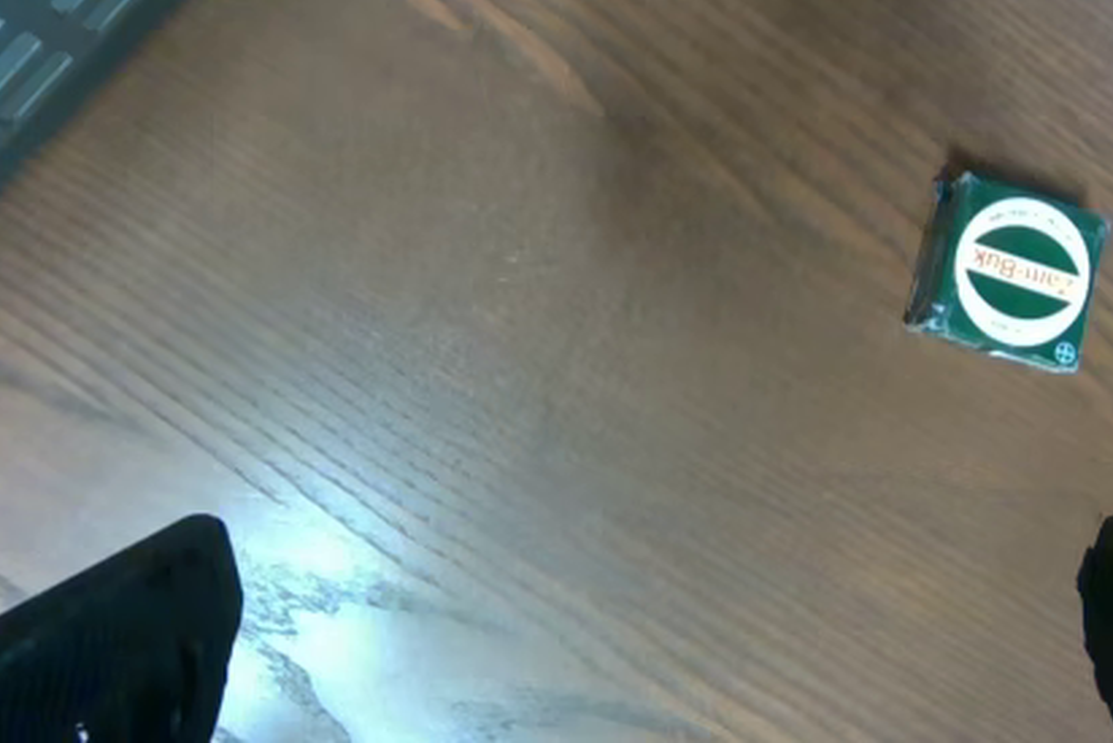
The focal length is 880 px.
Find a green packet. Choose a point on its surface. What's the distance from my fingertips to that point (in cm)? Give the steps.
Where the fingertips would meet: at (643, 569), depth ≈ 9.5 cm
Green packet: at (1008, 258), depth ≈ 33.1 cm
Ahead = object depth - fingertip depth = 33.1 - 9.5 = 23.6 cm
Right of the fingertips ≈ 13.5 cm
Down from the fingertips ≈ -3.4 cm
Straight-line distance = √(ahead² + right² + down²) = √(23.6² + 13.5² + (-3.4)²) = 27.4 cm
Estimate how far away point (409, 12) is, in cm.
33.4
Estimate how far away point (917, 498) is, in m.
0.346
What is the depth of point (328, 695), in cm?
30.9
